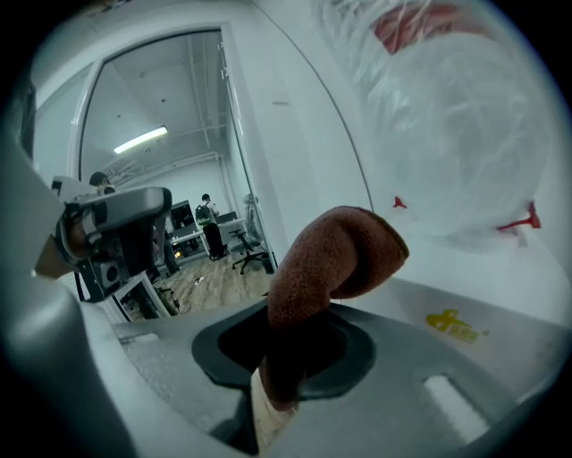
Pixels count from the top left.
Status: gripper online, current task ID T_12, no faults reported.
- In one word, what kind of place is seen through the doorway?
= Office
- Pixel (218, 124) to the cloth located at (335, 255), how far? Give it in feet. Number only.
= 13.1
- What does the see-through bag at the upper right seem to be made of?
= Clear plastic
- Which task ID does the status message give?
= T_12
- which of the cloth located at (335, 255) and pixel (340, 197) does the camera see from farther away
= pixel (340, 197)
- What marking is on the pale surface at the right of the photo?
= It has a small yellow logo on it.
